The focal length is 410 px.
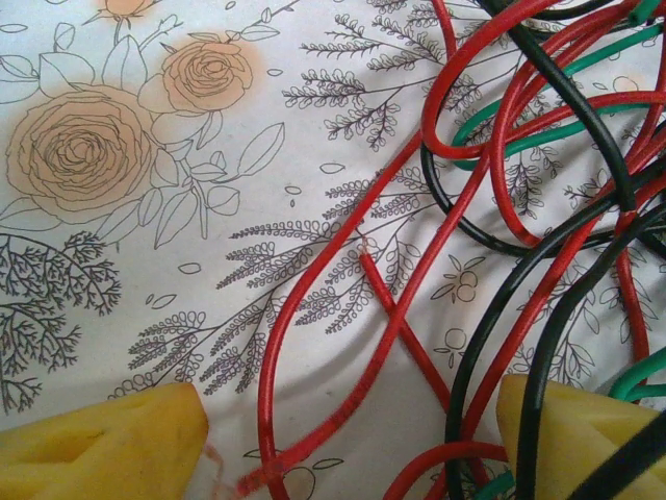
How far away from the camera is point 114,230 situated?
105 millimetres

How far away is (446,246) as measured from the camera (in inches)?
4.44

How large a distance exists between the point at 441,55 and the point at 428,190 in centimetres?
5.0

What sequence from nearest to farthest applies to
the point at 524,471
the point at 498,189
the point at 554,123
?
the point at 524,471 → the point at 498,189 → the point at 554,123

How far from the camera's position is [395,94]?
0.127m

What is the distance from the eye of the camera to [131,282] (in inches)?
3.99

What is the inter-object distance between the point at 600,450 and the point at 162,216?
0.106 metres

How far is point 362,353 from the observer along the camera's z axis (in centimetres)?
10.2

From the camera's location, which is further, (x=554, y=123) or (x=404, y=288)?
(x=554, y=123)

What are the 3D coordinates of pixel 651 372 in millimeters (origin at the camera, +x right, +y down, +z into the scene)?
(80, 31, 102)

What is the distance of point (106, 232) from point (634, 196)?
0.429ft

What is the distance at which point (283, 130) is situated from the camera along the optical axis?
0.119 meters

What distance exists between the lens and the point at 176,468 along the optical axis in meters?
0.084

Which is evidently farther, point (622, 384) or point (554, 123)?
point (554, 123)

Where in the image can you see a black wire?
(541, 345)

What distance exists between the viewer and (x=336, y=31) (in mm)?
132

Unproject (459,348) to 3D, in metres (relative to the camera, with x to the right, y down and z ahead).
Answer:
(0.032, 0.025, 0.105)

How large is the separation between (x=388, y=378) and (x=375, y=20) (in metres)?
0.114
